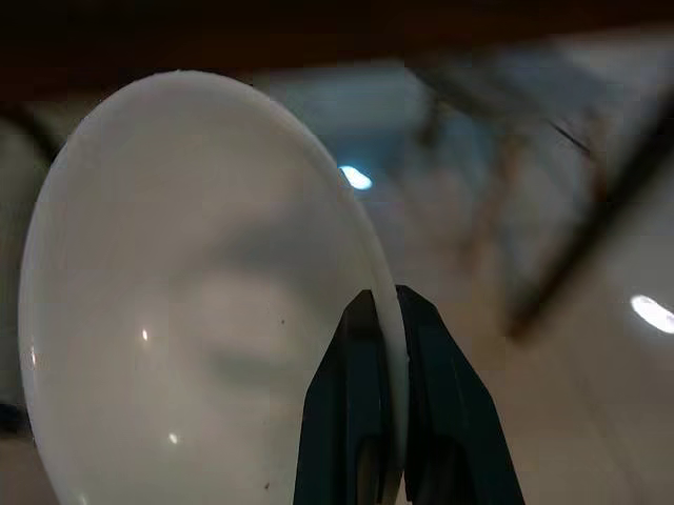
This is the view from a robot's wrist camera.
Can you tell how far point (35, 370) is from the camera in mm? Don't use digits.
one hundred thirty-eight millimetres
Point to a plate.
(201, 296)
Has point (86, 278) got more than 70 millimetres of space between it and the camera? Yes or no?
yes
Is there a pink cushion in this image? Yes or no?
no
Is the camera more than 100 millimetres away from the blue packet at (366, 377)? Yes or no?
can't see any blue packet
